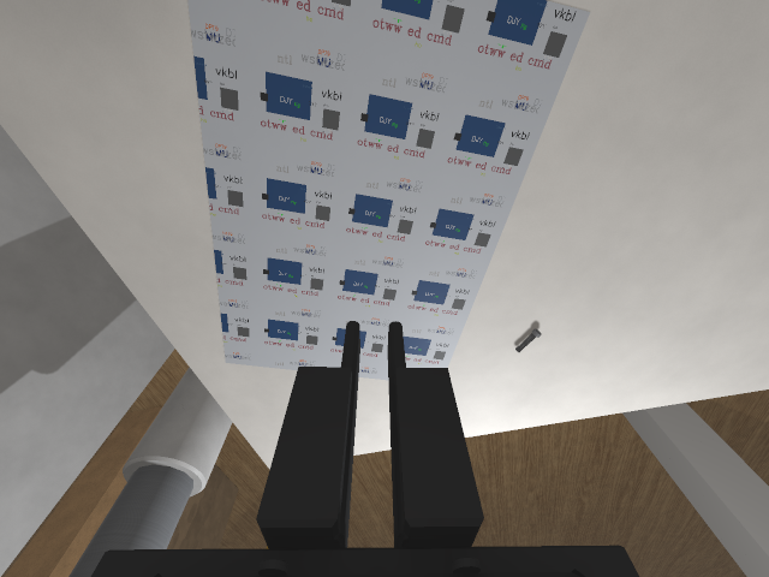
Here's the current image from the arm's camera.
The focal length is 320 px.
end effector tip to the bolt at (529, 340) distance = 22 cm
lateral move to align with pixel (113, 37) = left 14 cm
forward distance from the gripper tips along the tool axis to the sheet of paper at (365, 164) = 13 cm
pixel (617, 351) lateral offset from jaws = right 23 cm
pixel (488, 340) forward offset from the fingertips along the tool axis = 13 cm
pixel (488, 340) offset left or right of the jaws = right 10 cm
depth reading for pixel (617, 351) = 31 cm
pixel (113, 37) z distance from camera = 17 cm
